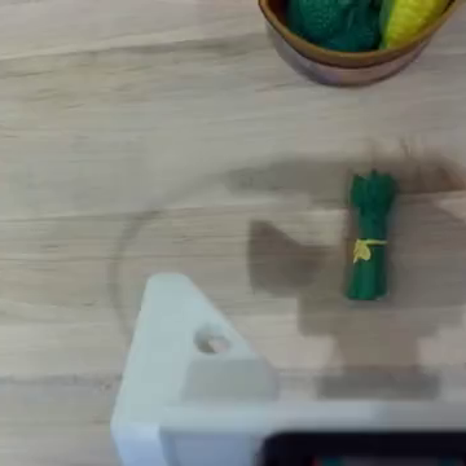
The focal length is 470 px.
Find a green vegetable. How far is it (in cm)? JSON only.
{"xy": [370, 238], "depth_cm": 36.3}
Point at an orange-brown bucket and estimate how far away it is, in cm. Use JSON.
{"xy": [347, 64], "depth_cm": 33.6}
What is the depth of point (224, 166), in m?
0.403
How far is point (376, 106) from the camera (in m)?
0.394
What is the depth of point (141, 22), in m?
0.420
